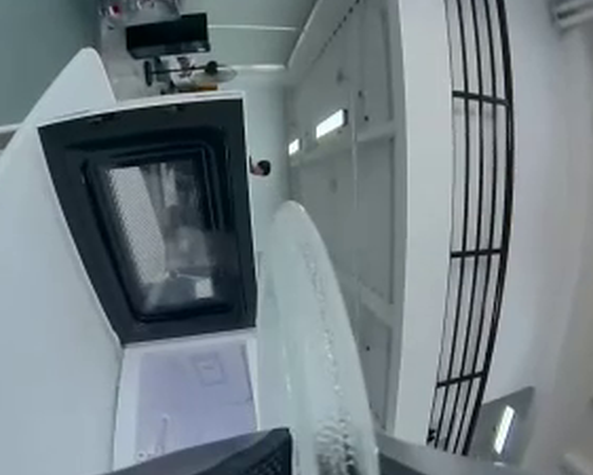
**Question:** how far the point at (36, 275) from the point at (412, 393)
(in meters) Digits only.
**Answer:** 3.26

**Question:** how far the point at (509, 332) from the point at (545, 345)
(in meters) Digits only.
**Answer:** 0.76

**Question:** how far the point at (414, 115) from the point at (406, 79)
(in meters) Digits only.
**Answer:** 0.31

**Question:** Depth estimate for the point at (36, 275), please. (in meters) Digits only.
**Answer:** 0.30

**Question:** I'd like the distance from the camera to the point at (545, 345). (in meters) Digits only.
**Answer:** 3.22

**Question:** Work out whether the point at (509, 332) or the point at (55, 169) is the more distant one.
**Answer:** point at (509, 332)

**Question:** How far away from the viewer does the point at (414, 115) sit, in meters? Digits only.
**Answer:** 2.51

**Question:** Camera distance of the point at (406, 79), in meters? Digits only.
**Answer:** 2.47

